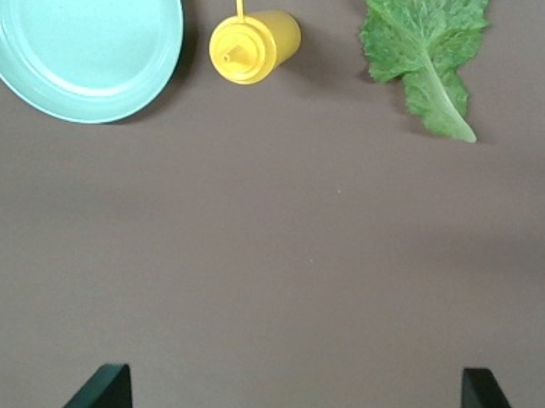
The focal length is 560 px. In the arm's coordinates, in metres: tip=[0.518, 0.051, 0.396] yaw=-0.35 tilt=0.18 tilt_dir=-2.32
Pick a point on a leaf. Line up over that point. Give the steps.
Leaf: pixel (425, 25)
Where the gripper would land: (352, 125)
Offset right in the image ≈ 0.065 m
Offset up in the image ≈ 0.094 m
Image right, in the arm's axes = (cos(yaw), sin(yaw)) = (cos(-0.35), sin(-0.35)) = (0.939, -0.343)
Image up, in the arm's axes = (-sin(yaw), cos(yaw)) = (0.343, 0.939)
Move = offset right * image right + offset up * image up = 0.065 * (0.939, -0.343) + 0.094 * (0.343, 0.939) = (0.093, 0.066) m
Goal = tip + move = (0.518, 0.051) + (0.093, 0.066) = (0.611, 0.117) m
Length of the move = sqrt(0.093^2 + 0.066^2) = 0.114 m
Lined up to begin with (within 0.02 m)? 0.114 >= 0.02, so no
